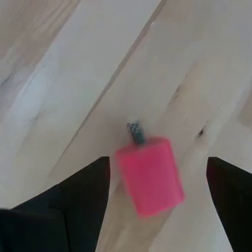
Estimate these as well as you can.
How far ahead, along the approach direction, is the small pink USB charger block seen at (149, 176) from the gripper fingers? ~1.9 centimeters
